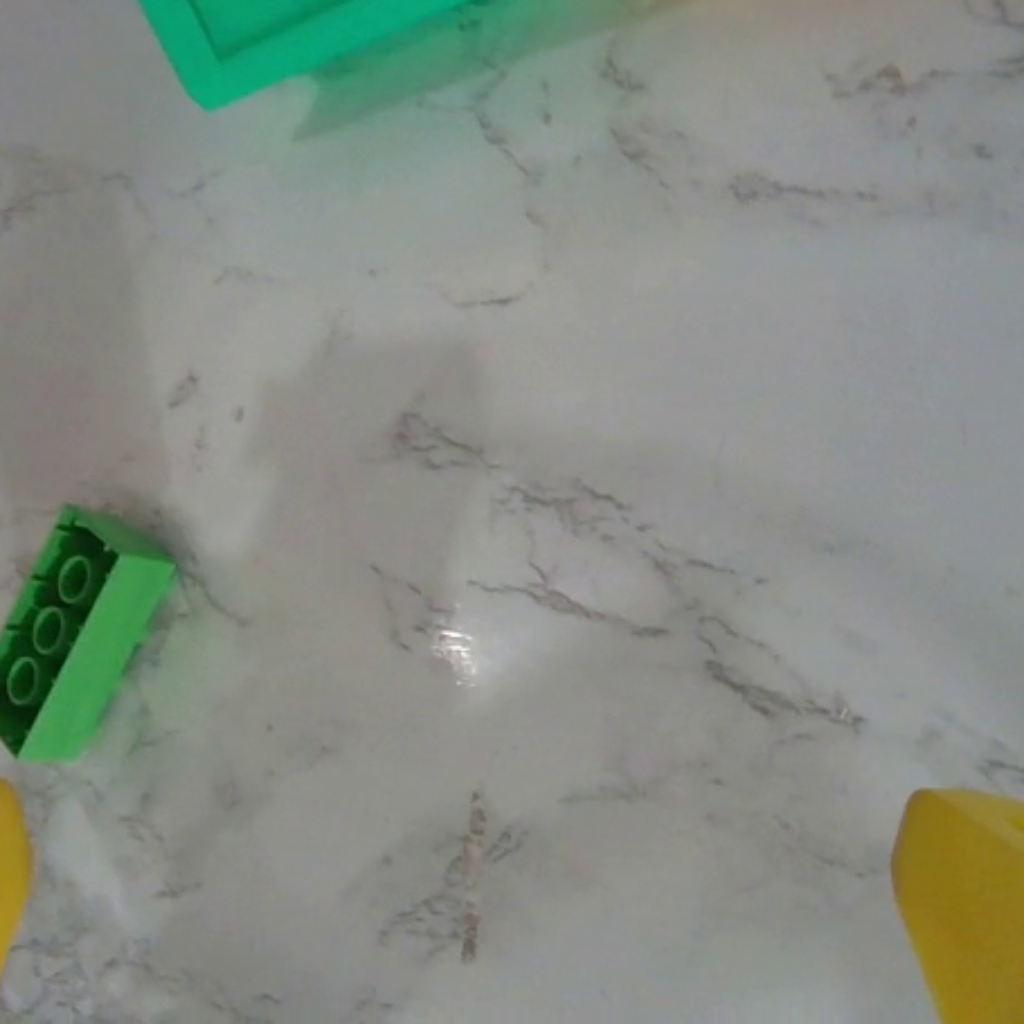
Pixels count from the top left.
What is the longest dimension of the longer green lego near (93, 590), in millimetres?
67 millimeters

